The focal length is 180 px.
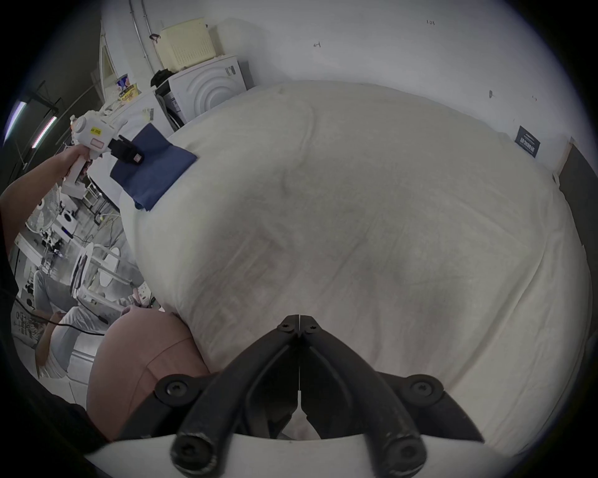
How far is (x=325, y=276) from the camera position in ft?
0.60

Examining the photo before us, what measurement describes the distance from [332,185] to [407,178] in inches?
4.84

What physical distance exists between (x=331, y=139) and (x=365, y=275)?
0.27 m

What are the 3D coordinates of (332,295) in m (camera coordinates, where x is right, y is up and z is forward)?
(0.034, -0.057, 0.172)

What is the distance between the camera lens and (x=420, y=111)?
0.39 meters

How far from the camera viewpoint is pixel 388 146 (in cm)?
28.0

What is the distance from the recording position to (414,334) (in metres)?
0.13

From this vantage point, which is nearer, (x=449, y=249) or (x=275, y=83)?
(x=449, y=249)

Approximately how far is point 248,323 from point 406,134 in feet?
1.50

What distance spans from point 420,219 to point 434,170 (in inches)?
5.11

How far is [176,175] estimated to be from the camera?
352mm

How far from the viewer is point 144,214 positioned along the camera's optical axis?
324 mm

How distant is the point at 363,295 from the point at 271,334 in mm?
113

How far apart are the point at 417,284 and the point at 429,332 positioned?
0.05 meters

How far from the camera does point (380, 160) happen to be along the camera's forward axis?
262 millimetres

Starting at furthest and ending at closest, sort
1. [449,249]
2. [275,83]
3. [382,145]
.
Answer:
[275,83] → [382,145] → [449,249]

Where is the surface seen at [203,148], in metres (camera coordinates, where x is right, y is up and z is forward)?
(-0.275, 0.261, 0.418)

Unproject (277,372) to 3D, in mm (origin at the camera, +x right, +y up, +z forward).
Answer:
(-10, -60, 65)

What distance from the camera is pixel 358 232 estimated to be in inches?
7.92

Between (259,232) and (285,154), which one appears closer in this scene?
(259,232)

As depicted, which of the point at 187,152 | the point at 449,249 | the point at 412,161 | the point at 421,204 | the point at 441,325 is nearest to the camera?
the point at 441,325

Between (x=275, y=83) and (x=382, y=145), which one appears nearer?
(x=382, y=145)

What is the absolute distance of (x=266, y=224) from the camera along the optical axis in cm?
23.1
